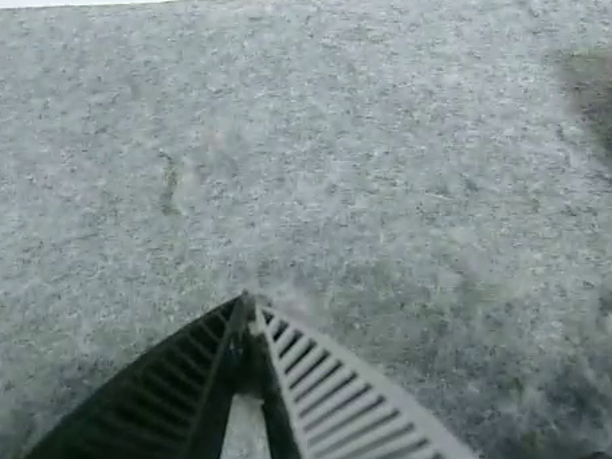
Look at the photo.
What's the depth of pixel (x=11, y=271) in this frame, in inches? 11 in
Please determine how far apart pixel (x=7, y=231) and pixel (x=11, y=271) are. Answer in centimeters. 3 cm
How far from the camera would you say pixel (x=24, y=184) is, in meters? 0.31 m
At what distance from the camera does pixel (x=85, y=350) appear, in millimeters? 238 mm
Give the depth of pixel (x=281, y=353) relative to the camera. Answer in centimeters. 11 cm
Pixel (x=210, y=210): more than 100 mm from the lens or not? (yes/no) yes
